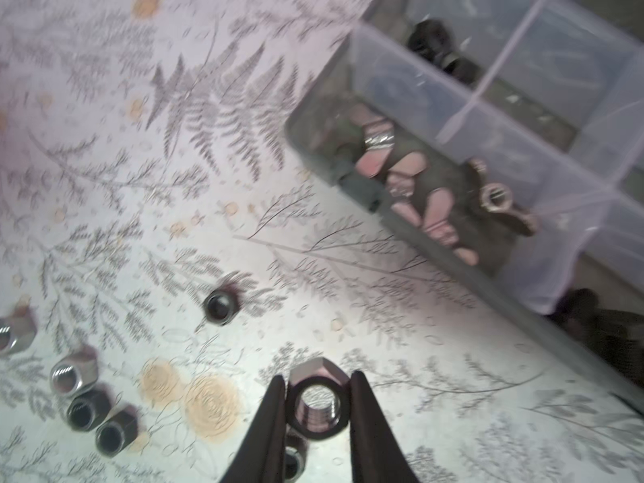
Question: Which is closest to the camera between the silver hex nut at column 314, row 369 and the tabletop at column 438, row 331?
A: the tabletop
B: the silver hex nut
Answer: B

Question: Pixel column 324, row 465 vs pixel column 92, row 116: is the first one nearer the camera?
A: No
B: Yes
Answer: B

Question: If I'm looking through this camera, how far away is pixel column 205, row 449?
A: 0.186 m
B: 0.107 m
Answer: A

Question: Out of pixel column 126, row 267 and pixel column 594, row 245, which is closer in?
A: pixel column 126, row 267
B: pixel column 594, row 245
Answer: B

